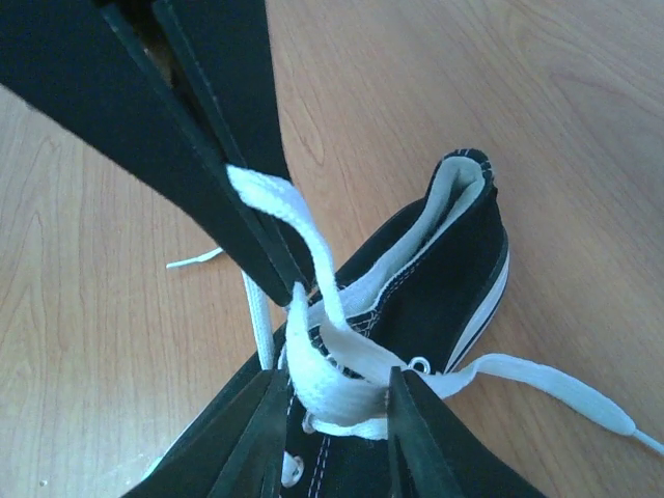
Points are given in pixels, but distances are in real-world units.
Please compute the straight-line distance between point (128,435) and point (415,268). about 156 millimeters
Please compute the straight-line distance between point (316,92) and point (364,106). about 42 millimeters
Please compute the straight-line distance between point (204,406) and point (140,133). about 160 millimeters
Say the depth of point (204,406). about 192 millimeters
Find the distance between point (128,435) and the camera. about 191 millimeters
